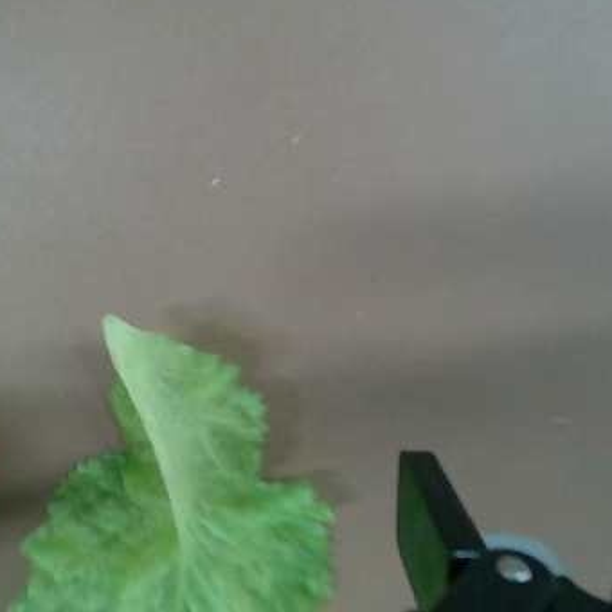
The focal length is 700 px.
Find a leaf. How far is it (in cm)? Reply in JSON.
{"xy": [166, 542], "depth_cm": 25.1}
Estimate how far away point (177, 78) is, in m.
0.257
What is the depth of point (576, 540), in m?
0.269
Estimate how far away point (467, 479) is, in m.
0.267
